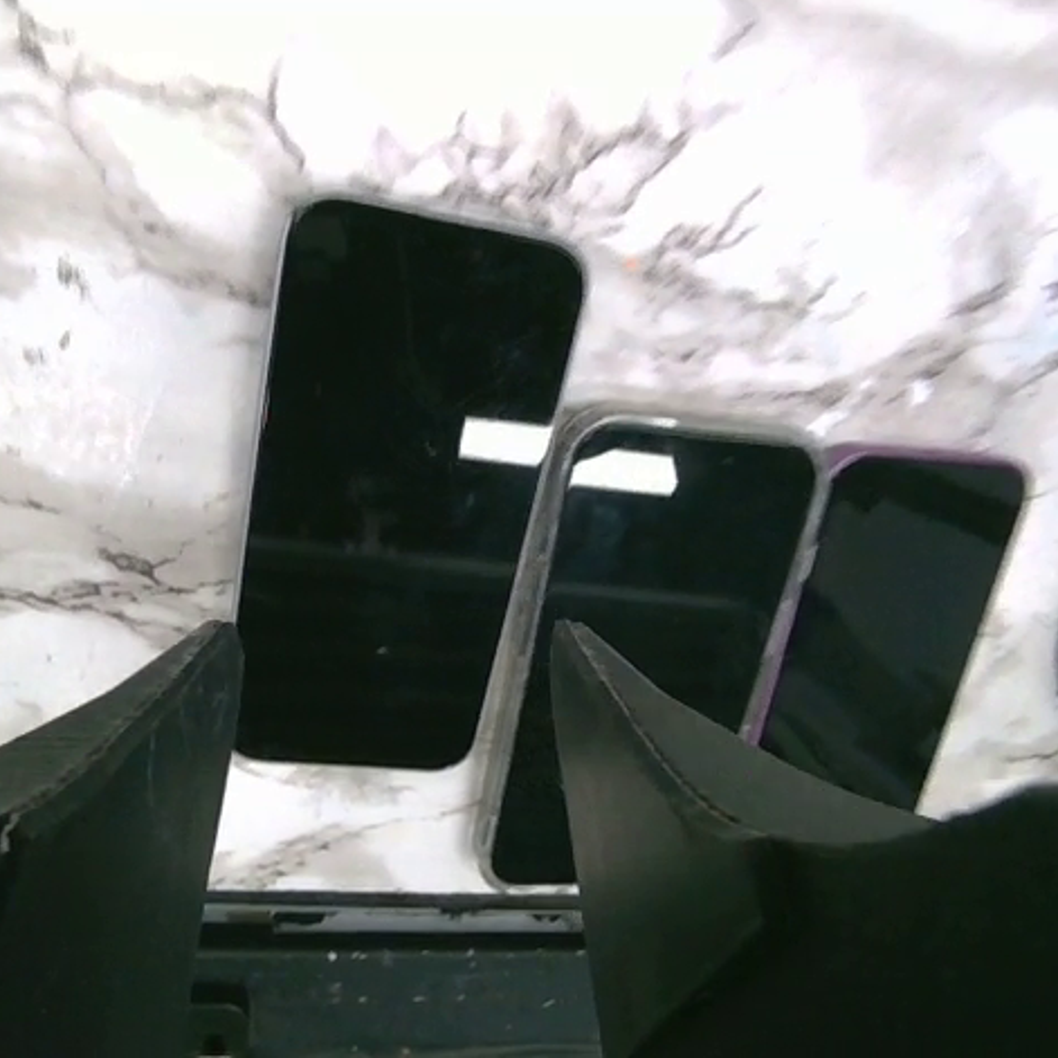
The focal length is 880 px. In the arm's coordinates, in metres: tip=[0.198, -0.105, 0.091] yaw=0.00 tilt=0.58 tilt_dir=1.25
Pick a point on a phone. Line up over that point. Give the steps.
Phone: pixel (421, 344)
Where the gripper would land: (350, 516)
Gap right in the picture ≈ 0.018 m
Gap up in the picture ≈ 0.041 m
Picture right, in the arm's axes = (cos(yaw), sin(yaw)) = (cos(0.00), sin(0.00)) = (1.000, 0.000)
Picture up, in the arm's axes = (-sin(yaw), cos(yaw)) = (0.000, 1.000)
Move = gap right · picture right + gap up · picture up = 0.018 · (1.000, 0.000) + 0.041 · (0.000, 1.000) = (0.018, 0.041) m
Goal = tip + move = (0.198, -0.105) + (0.018, 0.041) = (0.216, -0.064) m
Length of the move = √(0.018² + 0.041²) = 0.045 m
Lined up already (within 0.02 m)? 0.045 ≥ 0.02, so no
